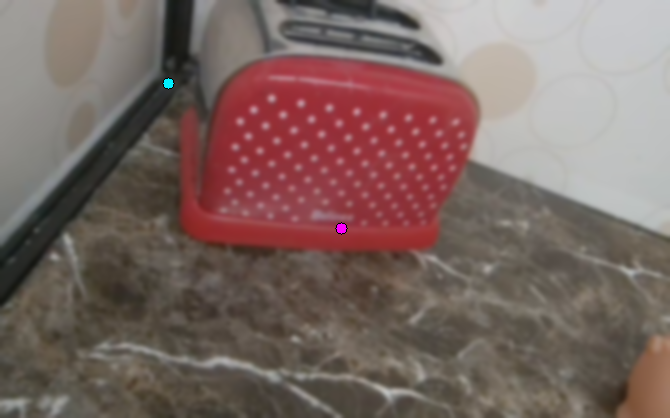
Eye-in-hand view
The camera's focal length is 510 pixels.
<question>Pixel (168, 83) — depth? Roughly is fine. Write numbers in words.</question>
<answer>Six hundred ninety-nine millimetres.</answer>
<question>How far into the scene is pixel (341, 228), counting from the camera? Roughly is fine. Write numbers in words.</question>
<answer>Five hundred ten millimetres.</answer>
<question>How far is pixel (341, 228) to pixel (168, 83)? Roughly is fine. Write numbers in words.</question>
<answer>Three hundred fifty-six millimetres.</answer>
